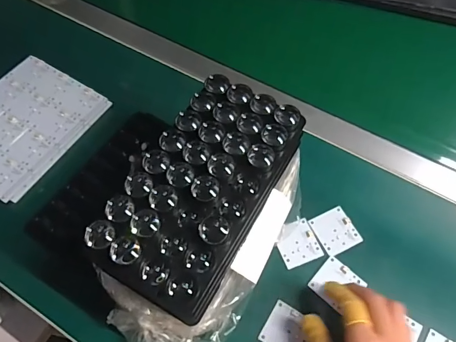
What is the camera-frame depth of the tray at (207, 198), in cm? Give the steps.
Edges: (265, 94), (139, 295)
True size parallel to the image plane: about 20.1 cm
Size in the image = sqrt((265 - 139)^2 + (295 - 94)^2) = 237 px
Focal length: about 390 px
Distance = focal length * true size / size in the image = 390 * 20.1 / 237 = 33.1 cm
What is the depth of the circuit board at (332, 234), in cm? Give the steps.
Edges: (324, 212), (346, 250)
True size parallel to the image plane: about 5.0 cm
Size in the image = sqrt((346 - 324)^2 + (250 - 212)^2) = 44 px
Distance = focal length * true size / size in the image = 390 * 5.0 / 44 = 44.3 cm
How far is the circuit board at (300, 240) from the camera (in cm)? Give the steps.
Edges: (288, 223), (306, 263)
True size parallel to the image plane: about 4.9 cm
Size in the image = sqrt((306 - 288)^2 + (263 - 223)^2) = 44 px
Distance = focal length * true size / size in the image = 390 * 4.9 / 44 = 43.4 cm
